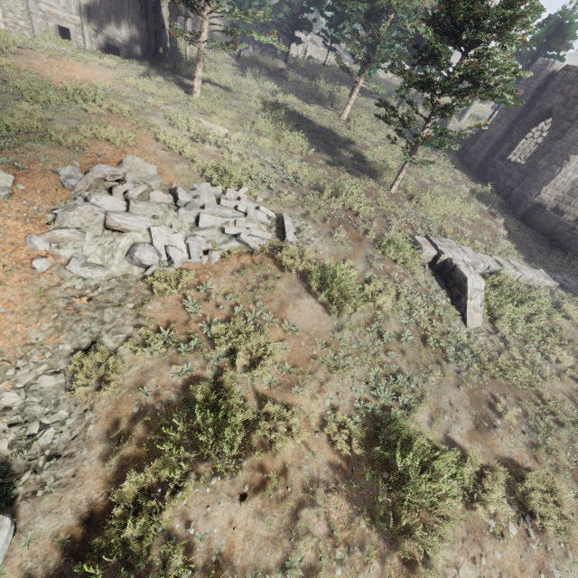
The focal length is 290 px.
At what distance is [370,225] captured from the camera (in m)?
10.3

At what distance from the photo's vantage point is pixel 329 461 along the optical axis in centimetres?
502

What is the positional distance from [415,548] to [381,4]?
22262mm

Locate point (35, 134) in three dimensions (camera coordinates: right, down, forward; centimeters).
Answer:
(-697, -426, 795)

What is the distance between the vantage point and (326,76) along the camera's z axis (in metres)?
29.9

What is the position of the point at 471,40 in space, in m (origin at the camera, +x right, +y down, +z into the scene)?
(6.19, -8.42, 9.78)

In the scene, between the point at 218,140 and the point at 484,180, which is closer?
the point at 218,140

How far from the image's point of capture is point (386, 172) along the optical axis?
13758 mm

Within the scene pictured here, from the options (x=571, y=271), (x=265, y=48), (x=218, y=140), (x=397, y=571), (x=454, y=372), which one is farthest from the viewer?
(x=265, y=48)

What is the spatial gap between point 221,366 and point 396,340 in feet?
14.5

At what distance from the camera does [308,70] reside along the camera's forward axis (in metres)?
30.7

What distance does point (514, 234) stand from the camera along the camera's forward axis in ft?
47.4

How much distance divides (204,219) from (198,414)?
505 centimetres

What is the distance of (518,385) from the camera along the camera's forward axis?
24.5 feet

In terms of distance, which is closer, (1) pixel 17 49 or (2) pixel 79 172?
(2) pixel 79 172

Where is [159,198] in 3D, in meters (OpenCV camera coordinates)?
(-3.35, -2.35, 7.48)

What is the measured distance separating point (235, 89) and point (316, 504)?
67.8 feet

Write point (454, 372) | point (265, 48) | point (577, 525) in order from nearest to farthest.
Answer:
point (577, 525) → point (454, 372) → point (265, 48)

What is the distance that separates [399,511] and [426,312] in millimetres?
5047

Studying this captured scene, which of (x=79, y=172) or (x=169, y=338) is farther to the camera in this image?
(x=79, y=172)

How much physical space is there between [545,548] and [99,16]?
2622 centimetres

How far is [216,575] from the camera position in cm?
371

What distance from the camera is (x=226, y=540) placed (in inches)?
155
